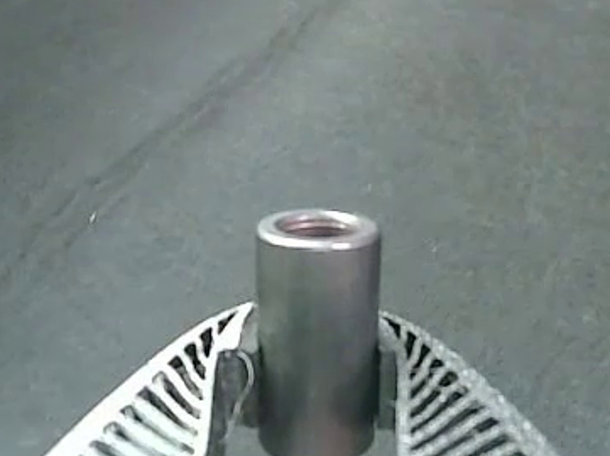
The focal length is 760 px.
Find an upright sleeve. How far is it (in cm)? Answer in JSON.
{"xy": [320, 289], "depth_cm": 11.5}
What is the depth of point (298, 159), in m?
0.309
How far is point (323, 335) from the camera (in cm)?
11.7
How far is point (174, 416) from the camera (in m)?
0.105
